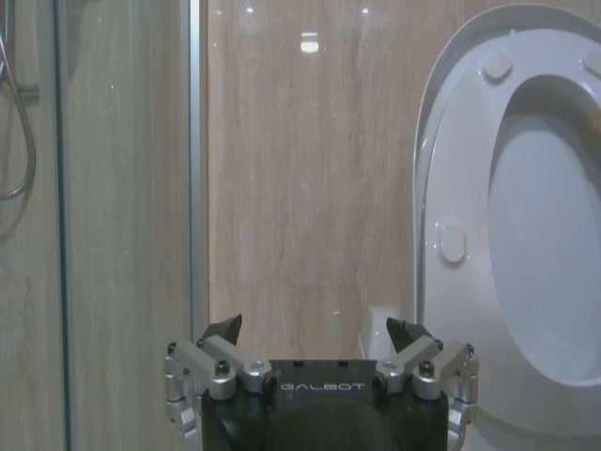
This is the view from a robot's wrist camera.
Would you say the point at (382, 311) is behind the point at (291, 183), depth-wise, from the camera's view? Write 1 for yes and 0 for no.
0

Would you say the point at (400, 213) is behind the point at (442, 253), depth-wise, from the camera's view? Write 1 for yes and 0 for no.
1

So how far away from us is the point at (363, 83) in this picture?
72.7 centimetres

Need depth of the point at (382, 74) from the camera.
72.4 centimetres

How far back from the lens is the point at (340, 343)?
73.3 centimetres

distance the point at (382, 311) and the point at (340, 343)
14.2 centimetres

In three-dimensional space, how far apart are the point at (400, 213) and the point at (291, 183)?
26.7 centimetres

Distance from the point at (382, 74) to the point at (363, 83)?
4.7 centimetres

